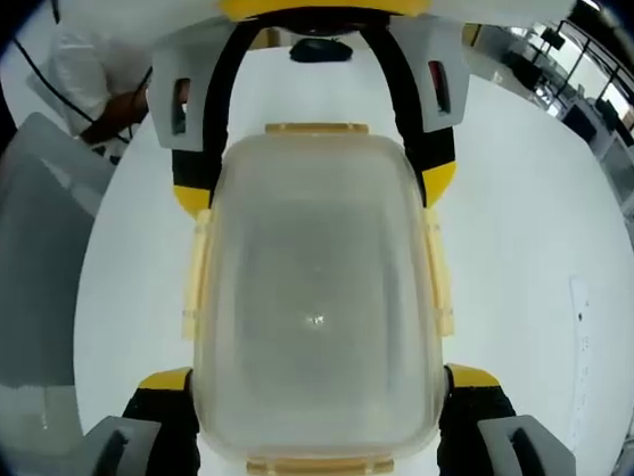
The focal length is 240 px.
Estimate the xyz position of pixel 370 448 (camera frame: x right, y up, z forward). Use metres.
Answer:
(0.025, -0.097, 0.078)

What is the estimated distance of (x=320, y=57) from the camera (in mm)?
306

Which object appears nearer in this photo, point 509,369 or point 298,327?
point 298,327

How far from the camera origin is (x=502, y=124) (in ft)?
0.92

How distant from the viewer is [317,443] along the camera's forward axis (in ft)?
0.26

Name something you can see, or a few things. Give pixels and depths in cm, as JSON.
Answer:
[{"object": "container", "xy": [314, 304], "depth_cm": 11.4}]

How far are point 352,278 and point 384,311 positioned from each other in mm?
23

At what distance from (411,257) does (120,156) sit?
361 mm

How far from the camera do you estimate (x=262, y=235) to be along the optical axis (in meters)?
0.12

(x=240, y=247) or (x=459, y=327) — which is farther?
(x=459, y=327)

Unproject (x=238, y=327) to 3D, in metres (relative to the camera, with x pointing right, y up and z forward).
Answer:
(-0.038, -0.043, 0.107)

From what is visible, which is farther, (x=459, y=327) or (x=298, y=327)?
(x=459, y=327)

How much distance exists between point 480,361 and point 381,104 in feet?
0.98

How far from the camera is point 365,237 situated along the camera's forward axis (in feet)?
0.41

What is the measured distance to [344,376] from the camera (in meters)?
0.10

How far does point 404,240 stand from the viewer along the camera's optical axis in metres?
0.12

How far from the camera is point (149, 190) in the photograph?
0.21 meters

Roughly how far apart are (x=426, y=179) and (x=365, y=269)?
55 mm
